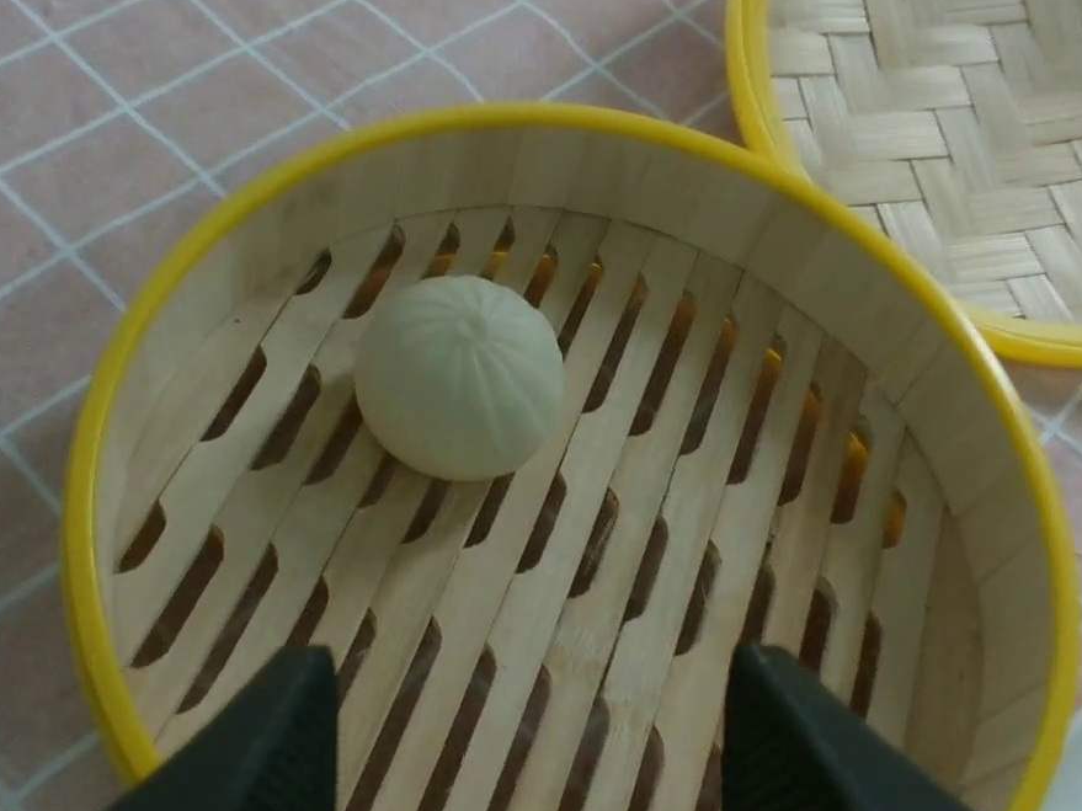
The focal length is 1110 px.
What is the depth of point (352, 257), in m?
0.282
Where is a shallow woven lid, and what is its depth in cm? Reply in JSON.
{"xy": [1024, 138], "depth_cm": 37.5}
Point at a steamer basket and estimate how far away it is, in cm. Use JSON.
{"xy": [559, 163], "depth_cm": 28.6}
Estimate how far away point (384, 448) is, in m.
0.253
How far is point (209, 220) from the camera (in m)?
0.253
